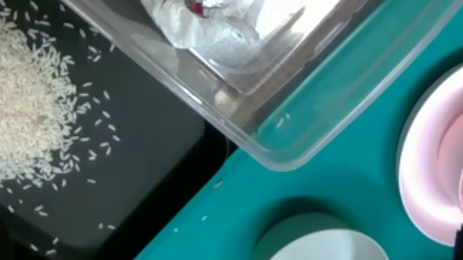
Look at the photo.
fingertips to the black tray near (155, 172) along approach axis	21.9 centimeters
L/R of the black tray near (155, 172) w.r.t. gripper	left
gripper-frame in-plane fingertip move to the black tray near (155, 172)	left by 6.2 centimeters, then down by 15.4 centimeters
